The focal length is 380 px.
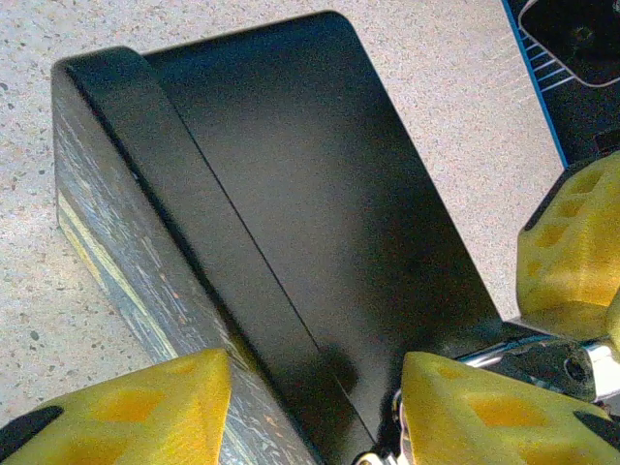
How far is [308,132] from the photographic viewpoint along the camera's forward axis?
105 mm

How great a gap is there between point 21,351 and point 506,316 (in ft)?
1.526

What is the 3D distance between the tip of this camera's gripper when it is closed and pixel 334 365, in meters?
0.005

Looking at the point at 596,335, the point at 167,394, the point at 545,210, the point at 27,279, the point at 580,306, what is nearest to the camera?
the point at 167,394

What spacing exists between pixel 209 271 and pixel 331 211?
0.038m

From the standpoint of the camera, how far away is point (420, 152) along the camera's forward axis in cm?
41.2

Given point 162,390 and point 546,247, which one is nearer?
point 162,390

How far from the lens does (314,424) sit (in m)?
0.088

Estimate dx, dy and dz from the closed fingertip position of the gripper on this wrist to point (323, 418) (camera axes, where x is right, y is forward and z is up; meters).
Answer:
(0.002, -0.003, -0.010)

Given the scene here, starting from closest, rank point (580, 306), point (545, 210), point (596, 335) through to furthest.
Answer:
point (596, 335) → point (580, 306) → point (545, 210)

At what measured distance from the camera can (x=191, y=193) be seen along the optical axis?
0.085 m

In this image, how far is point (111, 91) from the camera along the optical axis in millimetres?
81

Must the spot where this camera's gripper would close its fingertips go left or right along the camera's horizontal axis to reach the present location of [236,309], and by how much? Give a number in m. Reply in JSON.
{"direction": "left", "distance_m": 0.018}

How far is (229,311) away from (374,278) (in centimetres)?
4.3

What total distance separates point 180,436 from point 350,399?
0.046 metres

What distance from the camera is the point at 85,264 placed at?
0.214 meters

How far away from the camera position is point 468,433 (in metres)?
0.057

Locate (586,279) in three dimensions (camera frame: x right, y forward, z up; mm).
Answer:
(87, 118, -15)

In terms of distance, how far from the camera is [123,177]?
0.284ft

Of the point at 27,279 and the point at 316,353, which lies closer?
the point at 316,353

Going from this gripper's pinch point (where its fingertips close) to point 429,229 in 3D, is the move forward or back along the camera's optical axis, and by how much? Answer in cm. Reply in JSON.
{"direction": "forward", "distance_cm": 2.7}

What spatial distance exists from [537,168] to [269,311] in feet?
1.967

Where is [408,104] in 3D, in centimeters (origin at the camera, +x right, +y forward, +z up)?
(10.9, 41.5, 14.1)

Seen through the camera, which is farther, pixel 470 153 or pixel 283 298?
pixel 470 153

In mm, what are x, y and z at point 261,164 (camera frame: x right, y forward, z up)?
(-12, 95, 17)

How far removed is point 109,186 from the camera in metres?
0.100

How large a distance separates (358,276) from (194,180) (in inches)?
1.96
